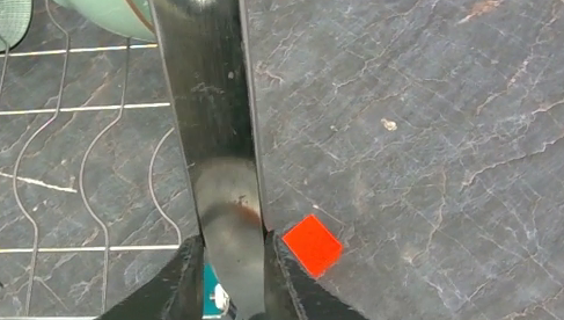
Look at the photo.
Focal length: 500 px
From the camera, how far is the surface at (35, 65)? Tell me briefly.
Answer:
The surface at (35, 65) is at a depth of 34.6 cm.
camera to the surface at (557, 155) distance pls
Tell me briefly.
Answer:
The estimated depth of the surface at (557, 155) from the camera is 30.9 cm.
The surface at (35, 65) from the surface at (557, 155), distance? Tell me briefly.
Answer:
The Euclidean distance from the surface at (35, 65) to the surface at (557, 155) measures 34.6 cm.
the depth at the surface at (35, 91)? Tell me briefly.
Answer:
The camera is separated from the surface at (35, 91) by 33.7 cm.
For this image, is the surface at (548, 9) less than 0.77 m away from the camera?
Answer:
yes
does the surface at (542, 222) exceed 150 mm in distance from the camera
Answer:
yes
